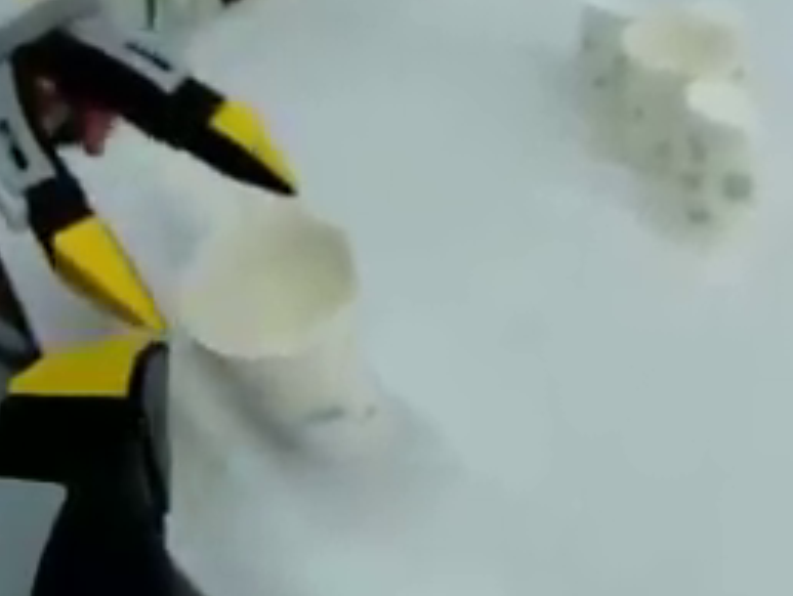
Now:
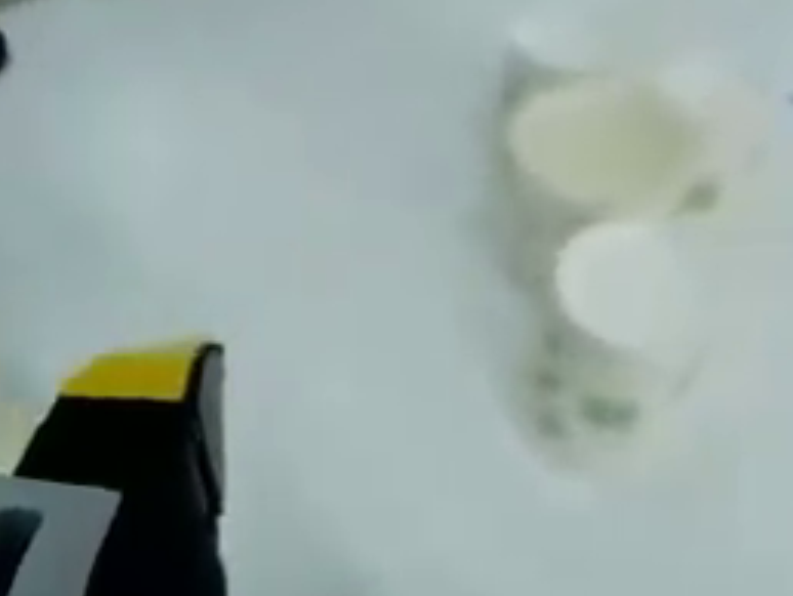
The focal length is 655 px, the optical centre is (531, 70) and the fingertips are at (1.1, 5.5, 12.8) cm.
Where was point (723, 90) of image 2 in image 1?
[732, 11]
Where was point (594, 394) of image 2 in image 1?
[730, 172]
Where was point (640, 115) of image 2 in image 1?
[685, 28]
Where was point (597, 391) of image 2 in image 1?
[732, 169]
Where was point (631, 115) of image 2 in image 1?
[680, 27]
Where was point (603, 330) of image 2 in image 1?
[728, 121]
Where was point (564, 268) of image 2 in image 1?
[692, 98]
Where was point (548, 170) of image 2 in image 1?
[651, 61]
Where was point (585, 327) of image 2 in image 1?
[717, 120]
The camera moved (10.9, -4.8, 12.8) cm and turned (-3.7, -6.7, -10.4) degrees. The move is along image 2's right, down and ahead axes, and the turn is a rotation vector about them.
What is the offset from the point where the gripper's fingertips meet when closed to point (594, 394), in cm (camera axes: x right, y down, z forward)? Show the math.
In image 1: (730, 172)
Lens distortion: too large to triangulate
Depth by eye ≈ 18.8 cm
Right of the camera ≈ 2.0 cm
Down from the camera ≈ 10.3 cm
From the fingertips = (right, down, depth) - fingertips = (2.0, 10.3, 18.8) - (1.1, 5.5, 12.8) = (0.9, 4.8, 6.0) cm
Between the fingers? no
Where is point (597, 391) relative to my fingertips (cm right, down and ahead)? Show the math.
In image 1: (732, 169)
Lens distortion: too large to triangulate
Depth by eye ≈ 18.6 cm
Right of the camera ≈ 2.1 cm
Down from the camera ≈ 10.0 cm
From the fingertips = (right, down, depth) - fingertips = (2.1, 10.0, 18.6) - (1.1, 5.5, 12.8) = (1.0, 4.5, 5.8) cm
Between the fingers? no
